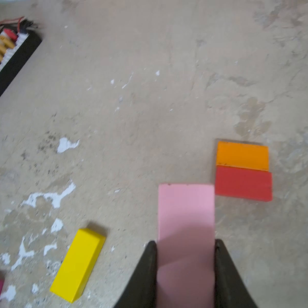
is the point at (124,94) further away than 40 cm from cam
no
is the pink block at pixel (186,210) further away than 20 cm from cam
no
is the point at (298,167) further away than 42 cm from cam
no
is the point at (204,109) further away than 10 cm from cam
yes
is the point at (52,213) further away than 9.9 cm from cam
yes
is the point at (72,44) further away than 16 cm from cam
yes
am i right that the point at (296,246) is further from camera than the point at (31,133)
no
